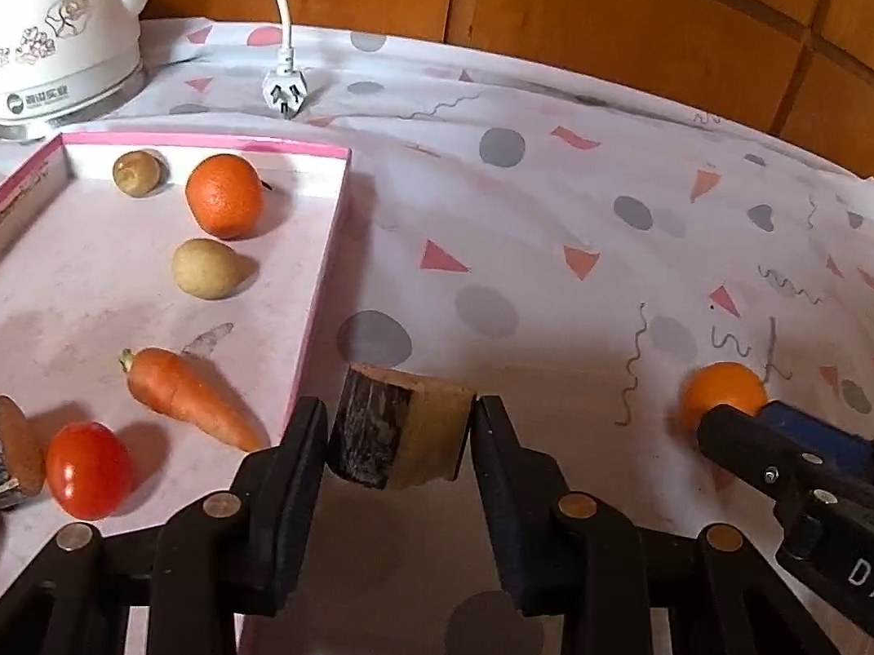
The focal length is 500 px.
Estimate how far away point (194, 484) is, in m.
0.14
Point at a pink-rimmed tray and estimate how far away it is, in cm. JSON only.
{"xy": [54, 280], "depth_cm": 19.8}
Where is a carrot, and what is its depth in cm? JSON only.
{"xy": [162, 379], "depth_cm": 14.9}
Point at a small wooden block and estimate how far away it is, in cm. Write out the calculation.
Position in the image: (398, 431)
Edges: (337, 418), (462, 445)
Size in pixels = sqrt((462 - 337)^2 + (445 - 418)^2) = 128 px
Physical size ≈ 2.9 cm
Depth = focal length * physical size / size in pixels = 500 * 2.9 / 128 = 11.3 cm
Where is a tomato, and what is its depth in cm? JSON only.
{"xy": [90, 468], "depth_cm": 11.8}
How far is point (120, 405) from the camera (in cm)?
15.9
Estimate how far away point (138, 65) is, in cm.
36.6
